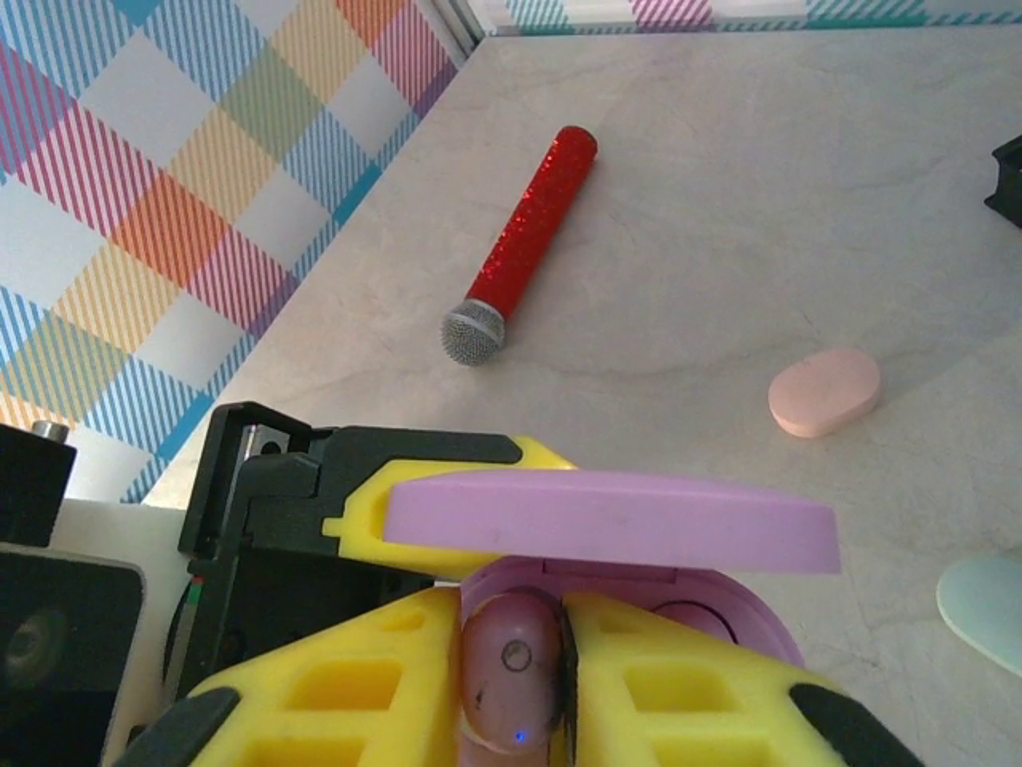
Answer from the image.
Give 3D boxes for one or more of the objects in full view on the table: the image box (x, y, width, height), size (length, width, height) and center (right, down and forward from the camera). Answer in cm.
- red glitter microphone: [442, 126, 155, 240]; [22.8, 3.4, 4.8]; [1.5, -11.2, 51.7] cm

